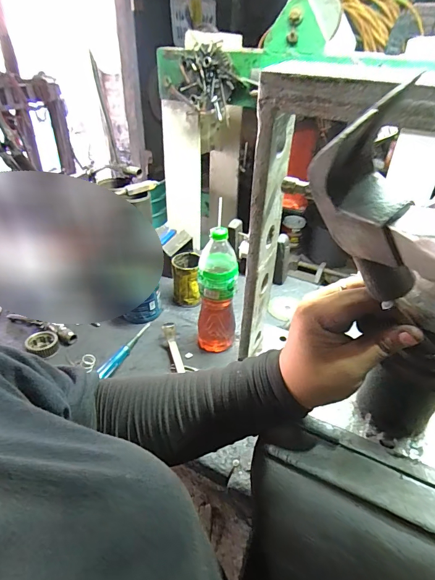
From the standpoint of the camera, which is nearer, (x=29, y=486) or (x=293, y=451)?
(x=29, y=486)

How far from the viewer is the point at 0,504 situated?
6.28 inches

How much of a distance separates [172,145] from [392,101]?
3.635 ft

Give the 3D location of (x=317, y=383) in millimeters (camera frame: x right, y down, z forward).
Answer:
(72, 67, 255)

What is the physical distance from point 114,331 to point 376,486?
0.67m

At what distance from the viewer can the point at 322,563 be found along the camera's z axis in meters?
0.26

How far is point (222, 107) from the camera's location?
3.155 feet

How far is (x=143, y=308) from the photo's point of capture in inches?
31.96

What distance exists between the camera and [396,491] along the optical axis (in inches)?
10.60

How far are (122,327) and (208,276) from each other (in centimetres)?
29.7

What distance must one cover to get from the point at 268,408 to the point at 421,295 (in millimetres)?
145

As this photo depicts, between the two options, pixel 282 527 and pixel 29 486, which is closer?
pixel 29 486

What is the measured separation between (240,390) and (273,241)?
0.13m

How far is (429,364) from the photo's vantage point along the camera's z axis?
257 mm

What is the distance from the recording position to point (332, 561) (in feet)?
0.84

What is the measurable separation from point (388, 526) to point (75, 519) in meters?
0.22

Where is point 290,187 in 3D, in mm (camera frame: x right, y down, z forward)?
(55, -77, 268)

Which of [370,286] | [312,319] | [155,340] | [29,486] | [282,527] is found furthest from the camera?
[155,340]

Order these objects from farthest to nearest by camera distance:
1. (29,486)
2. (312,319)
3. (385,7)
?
(385,7) > (312,319) > (29,486)

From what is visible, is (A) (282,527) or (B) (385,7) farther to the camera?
(B) (385,7)

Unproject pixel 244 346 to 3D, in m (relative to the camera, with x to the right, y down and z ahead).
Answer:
(0.027, 0.056, 0.354)

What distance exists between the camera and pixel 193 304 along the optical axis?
880 millimetres

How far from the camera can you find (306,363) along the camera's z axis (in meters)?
0.26
